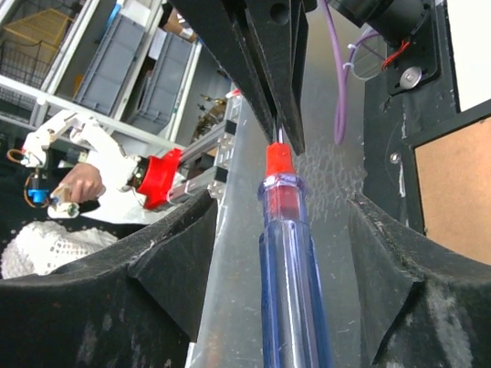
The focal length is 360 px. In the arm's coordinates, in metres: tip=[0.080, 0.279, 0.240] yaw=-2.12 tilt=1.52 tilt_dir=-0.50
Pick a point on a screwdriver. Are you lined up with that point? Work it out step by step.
Screwdriver: at (295, 331)
Going straight down, the gripper lands at: (280, 198)
Offset right in the image ≈ 0.021 m
Offset up in the image ≈ -0.055 m
Image right, in the arm's axes = (cos(yaw), sin(yaw)) = (cos(-2.12), sin(-2.12)) = (-0.522, -0.853)
Image up, in the arm's axes = (-sin(yaw), cos(yaw)) = (0.853, -0.522)
Move = offset right × image right + offset up × image up = 0.021 × (-0.522, -0.853) + (-0.055) × (0.853, -0.522) = (-0.058, 0.011) m
Target = tip + move = (0.080, 0.279) + (-0.058, 0.011) = (0.022, 0.290) m
Distance to move = √((-0.058)² + 0.011²) = 0.059 m
Lined up (within 0.02 m)? 0.059 ≥ 0.02, so no
